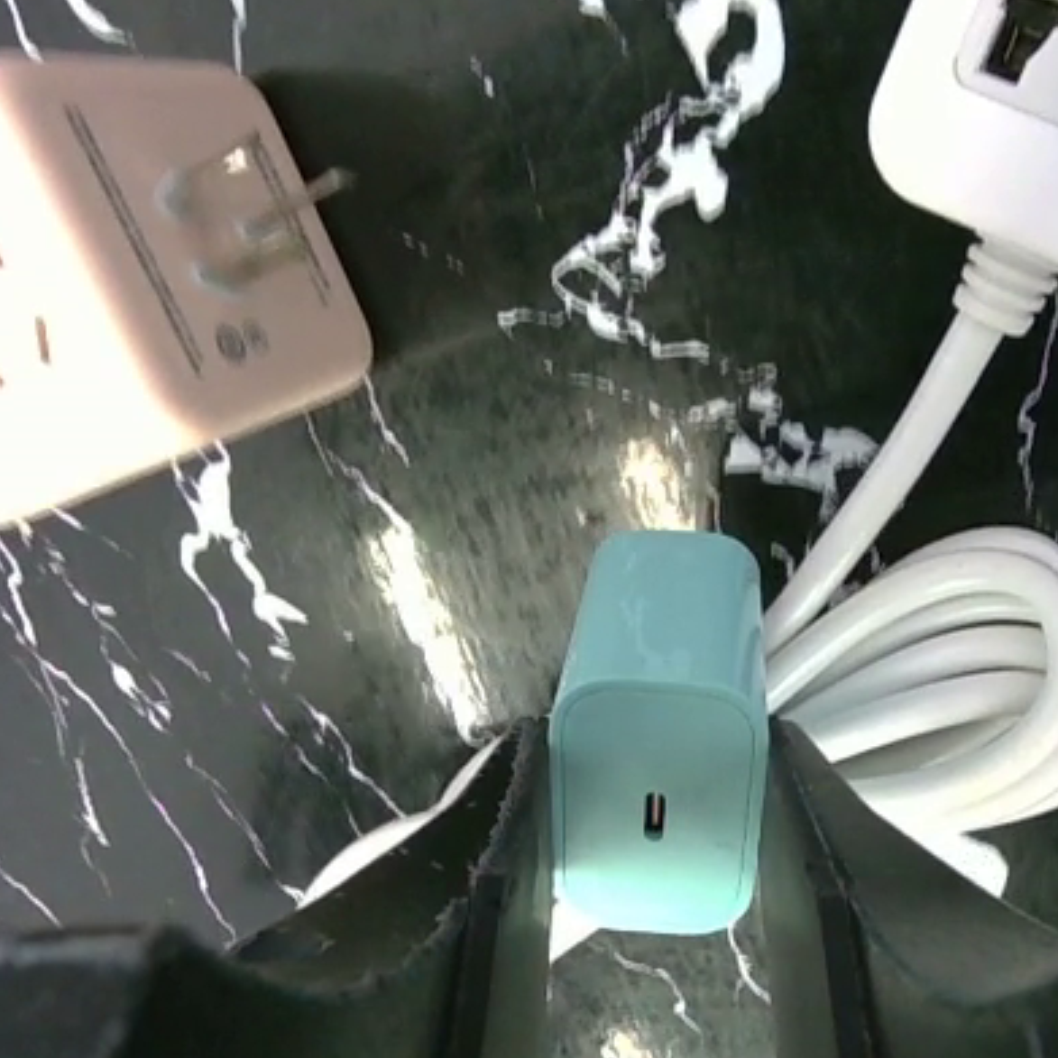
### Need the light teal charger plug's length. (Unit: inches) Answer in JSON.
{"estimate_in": 2.2}

